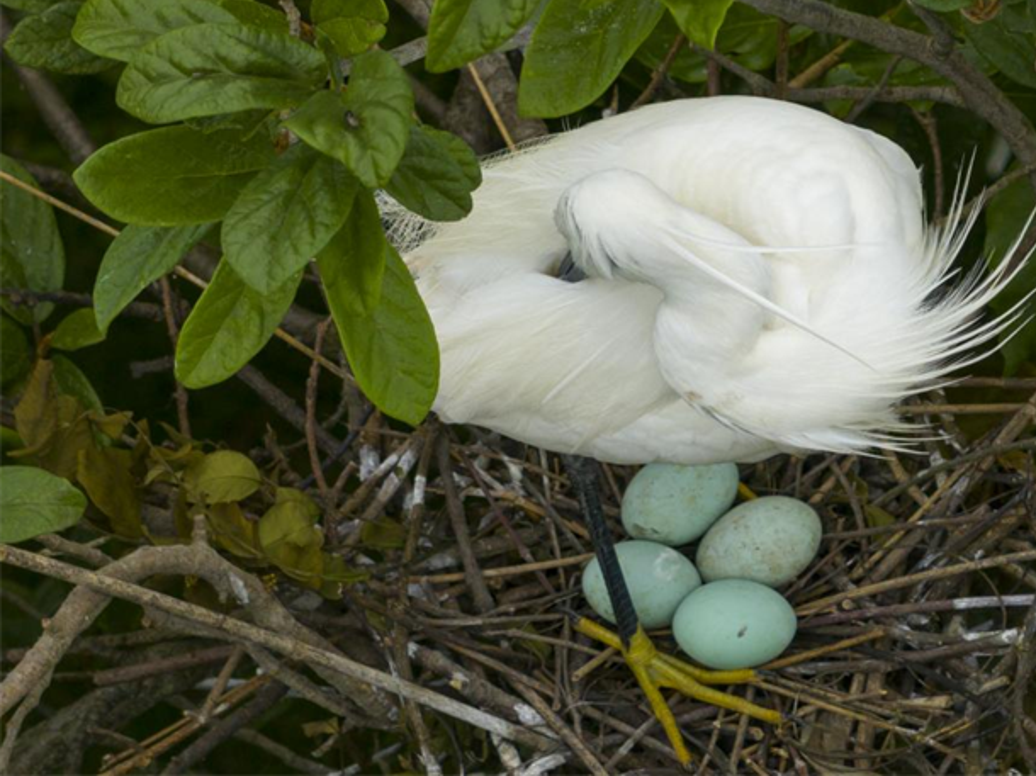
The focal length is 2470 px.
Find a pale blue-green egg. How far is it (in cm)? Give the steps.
Location: (761, 542)
Opposite edges: (695, 561), (821, 523)
Size in the image = √((821 - 695)² + (561 - 523)²) = 132 px
Real size ≈ 4.8 cm
Distance from the camera = focal length · real size / size in the image = 2470 · 4.8 / 132 = 89.8 cm
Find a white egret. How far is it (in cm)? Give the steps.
Location: (700, 306)
Opposite edges: (440, 342), (1011, 255)
Size in the image = √((1011 - 440)² + (342 - 255)²) = 578 px
Real size ≈ 19.6 cm
Distance from the camera = focal length · real size / size in the image = 2470 · 19.6 / 578 = 83.8 cm
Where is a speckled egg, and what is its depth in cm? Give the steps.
Location: (644, 581)
Opposite edges: (585, 586), (698, 578)
Size in the image = √((698 - 585)² + (586 - 578)²) = 113 px
Real size ≈ 4.3 cm
Distance from the camera = focal length · real size / size in the image = 2470 · 4.3 / 113 = 94.0 cm
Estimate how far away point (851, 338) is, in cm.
81.3
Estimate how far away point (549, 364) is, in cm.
86.1
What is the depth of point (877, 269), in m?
0.825
